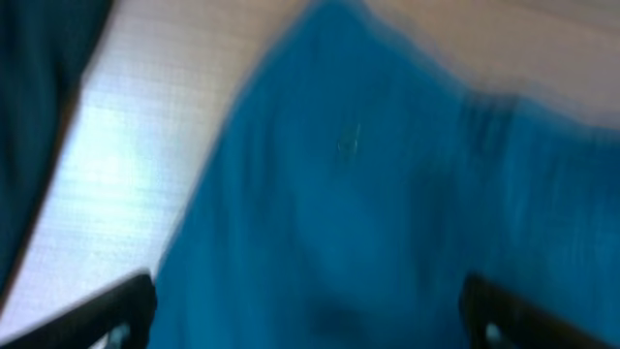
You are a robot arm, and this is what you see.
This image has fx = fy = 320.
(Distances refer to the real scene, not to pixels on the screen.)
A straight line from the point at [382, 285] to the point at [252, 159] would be 13.9 centimetres long.
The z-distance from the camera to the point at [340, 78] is 25.8 centimetres.
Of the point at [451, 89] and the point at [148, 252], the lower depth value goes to the point at [148, 252].
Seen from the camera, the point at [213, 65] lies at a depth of 24.4 centimetres.
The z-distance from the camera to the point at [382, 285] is 24.2 centimetres.
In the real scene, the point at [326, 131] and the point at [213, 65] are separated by 10.2 centimetres, point to point.
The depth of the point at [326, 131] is 25.1 centimetres.
